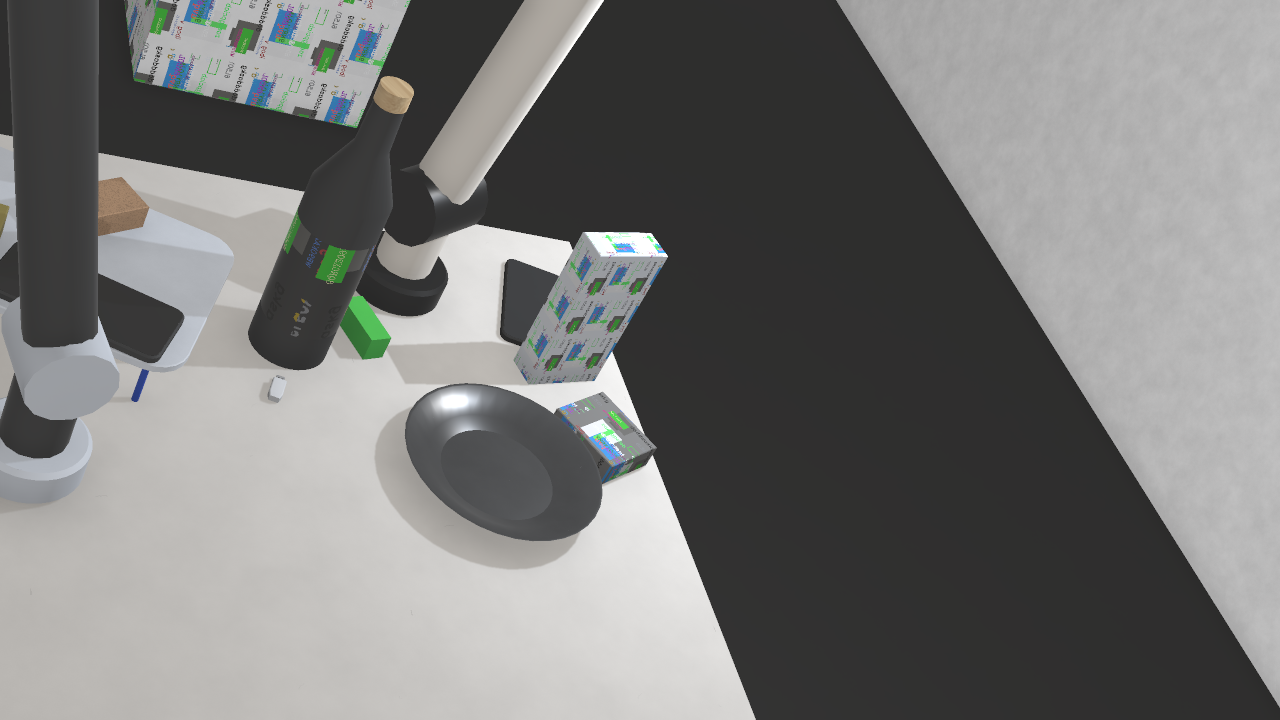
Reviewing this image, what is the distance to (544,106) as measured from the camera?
12.920 ft

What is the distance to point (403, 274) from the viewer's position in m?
1.608

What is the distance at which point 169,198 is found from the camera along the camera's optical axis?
1.595 meters

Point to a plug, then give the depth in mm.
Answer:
(277,388), 1451 mm

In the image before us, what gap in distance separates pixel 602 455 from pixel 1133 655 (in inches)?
84.34

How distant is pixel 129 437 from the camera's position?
1340mm

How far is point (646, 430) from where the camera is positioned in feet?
10.363

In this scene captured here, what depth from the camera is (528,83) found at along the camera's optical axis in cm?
146.1

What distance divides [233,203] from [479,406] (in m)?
0.343

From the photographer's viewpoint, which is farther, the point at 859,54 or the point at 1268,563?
the point at 859,54

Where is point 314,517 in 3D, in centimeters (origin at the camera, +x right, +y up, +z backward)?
(-27.9, -13.5, -136.7)

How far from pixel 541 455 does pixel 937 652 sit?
5.608 ft

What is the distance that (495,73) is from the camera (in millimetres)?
1463

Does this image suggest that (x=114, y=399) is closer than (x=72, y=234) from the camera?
No

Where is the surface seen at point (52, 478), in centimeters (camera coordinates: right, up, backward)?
(-45.3, -9.1, -123.1)

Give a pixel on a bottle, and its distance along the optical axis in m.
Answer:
[331, 240], 1.399 m

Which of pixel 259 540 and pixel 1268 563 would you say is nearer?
pixel 259 540

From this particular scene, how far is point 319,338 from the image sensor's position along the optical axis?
4.841 ft

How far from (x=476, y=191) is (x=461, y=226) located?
38mm
